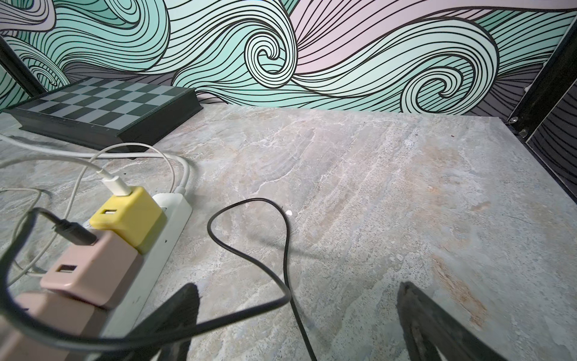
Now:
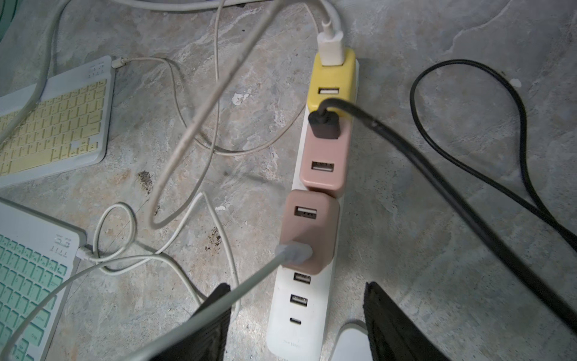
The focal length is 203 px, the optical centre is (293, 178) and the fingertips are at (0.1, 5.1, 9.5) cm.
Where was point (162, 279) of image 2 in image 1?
out of view
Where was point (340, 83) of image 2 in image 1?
[119, 207]
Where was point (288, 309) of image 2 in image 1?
out of view
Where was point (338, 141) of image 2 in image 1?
[93, 247]
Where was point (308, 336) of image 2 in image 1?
out of view
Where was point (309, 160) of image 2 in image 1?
[59, 264]
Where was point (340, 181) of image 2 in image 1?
[74, 280]
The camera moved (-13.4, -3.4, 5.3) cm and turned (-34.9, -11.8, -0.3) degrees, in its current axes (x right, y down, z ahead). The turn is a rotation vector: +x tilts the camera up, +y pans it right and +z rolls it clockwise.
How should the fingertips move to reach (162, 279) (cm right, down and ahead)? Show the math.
Same point in image 1: out of view, so can't triangulate
Depth by eye ≈ 20.2 cm
Right of the camera ≈ -13.1 cm
Down from the camera ≈ 9.4 cm
Offset = (right, down, depth) - fingertips = (-13.1, 9.4, 20.2) - (0.1, 5.1, 9.5) = (-13.2, 4.3, 10.7) cm
Between the fingers? no
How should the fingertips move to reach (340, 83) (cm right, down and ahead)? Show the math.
Same point in image 1: (119, 207)
Lens distortion: small
Corrected for the turn = (119, 207) rotated by (34.9, 11.8, 0.3) degrees = (169, 80)
Disparity in x = 169 - 340 = -171 px
Pixels from centre = 169 - 293 = -124 px
Depth = (focal length · move right - pixels from centre · move ahead) / disparity = (203 · (-13.4) - (-124) · 5.3) / (-171) = (-2720.2 - (-657.2)) / (-171) = -2063 / (-171) = 12.1 cm
Right of the camera ≈ 2.7 cm
Down from the camera ≈ -5.2 cm
Offset = (right, down, depth) - fingertips = (2.7, -5.2, 12.1) - (0.1, 5.1, 9.5) = (2.6, -10.3, 2.6) cm
Between the fingers? no
